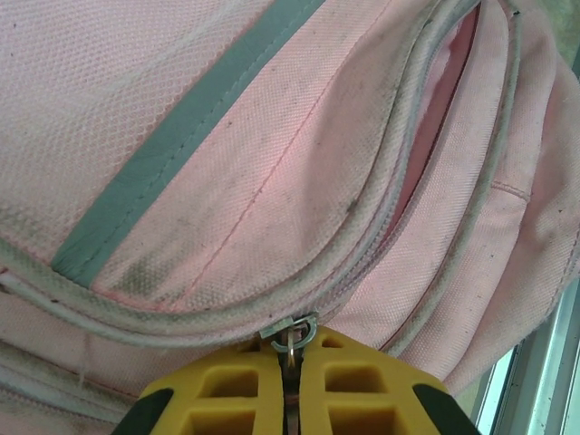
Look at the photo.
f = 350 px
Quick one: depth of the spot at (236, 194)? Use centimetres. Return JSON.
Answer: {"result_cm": 8.1}
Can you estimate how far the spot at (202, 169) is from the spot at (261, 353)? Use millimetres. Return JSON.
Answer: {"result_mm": 42}
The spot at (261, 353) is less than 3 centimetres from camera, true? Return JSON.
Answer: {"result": false}
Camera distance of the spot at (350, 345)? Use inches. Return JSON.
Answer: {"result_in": 3.1}
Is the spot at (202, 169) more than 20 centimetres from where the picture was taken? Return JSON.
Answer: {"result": false}
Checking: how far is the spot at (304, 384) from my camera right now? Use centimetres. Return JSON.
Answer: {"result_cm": 6.4}
